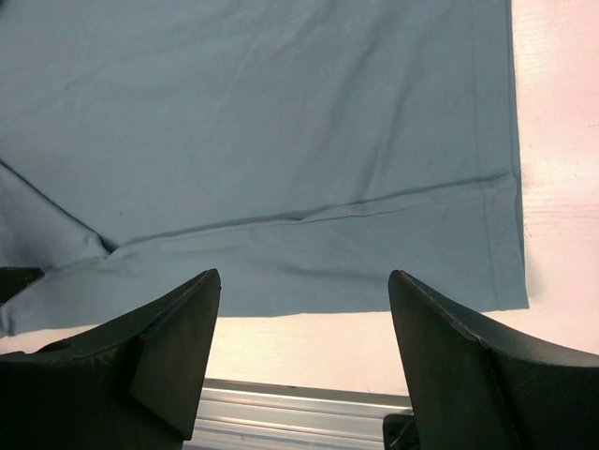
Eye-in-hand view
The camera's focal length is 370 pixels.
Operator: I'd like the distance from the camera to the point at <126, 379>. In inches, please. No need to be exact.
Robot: 3 in
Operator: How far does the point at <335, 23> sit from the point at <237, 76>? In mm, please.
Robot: 93 mm
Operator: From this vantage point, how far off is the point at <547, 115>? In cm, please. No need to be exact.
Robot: 26 cm
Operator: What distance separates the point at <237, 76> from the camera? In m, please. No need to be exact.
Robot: 0.32 m
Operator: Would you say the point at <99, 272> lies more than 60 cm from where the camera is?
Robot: no
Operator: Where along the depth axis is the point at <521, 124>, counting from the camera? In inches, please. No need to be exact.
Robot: 11 in
